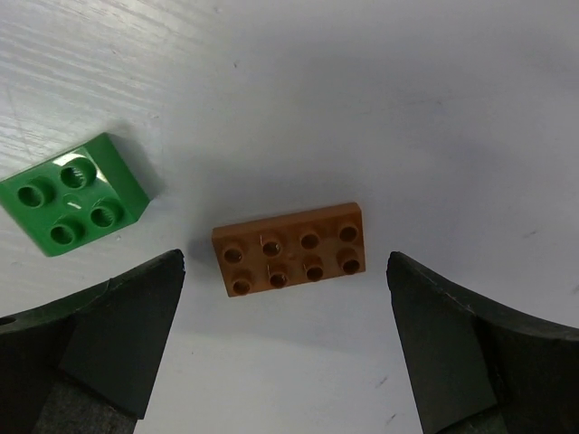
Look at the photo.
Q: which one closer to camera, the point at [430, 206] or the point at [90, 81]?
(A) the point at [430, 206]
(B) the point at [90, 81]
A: B
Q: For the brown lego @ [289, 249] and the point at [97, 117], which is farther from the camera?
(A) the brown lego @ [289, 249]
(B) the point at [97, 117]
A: A
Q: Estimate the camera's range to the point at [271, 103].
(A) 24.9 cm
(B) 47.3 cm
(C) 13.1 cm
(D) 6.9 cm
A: C
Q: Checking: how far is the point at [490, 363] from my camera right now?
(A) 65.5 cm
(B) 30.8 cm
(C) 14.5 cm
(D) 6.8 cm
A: D
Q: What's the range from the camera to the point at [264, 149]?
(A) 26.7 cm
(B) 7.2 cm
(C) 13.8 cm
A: C
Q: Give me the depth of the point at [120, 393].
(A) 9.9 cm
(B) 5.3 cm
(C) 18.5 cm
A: A
